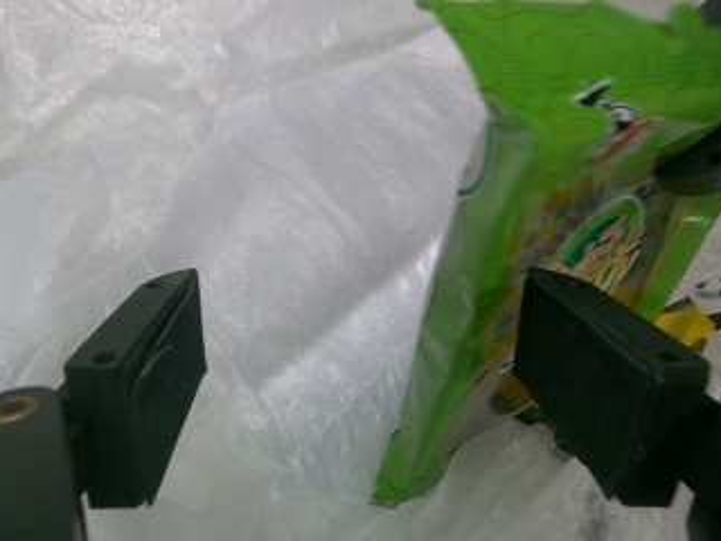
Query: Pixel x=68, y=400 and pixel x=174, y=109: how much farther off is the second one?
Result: By about 15.3 cm.
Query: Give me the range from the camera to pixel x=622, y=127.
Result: 10.2 cm, roughly.
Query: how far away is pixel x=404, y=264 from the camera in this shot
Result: 21.6 cm.
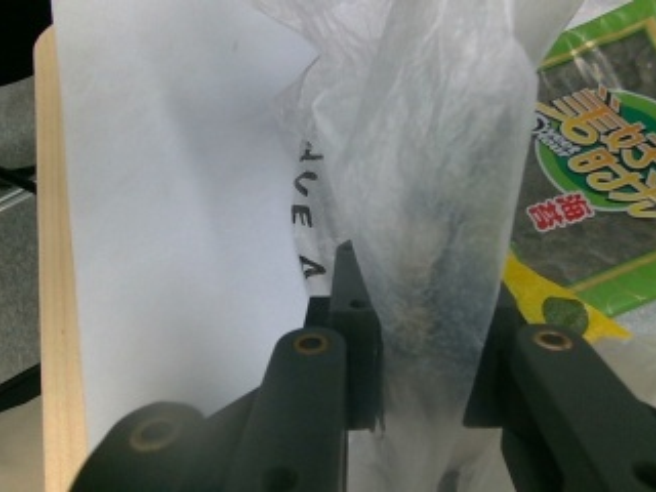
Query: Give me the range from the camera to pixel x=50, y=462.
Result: 18.9 cm, roughly.
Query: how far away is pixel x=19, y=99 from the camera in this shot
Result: 144.5 cm.
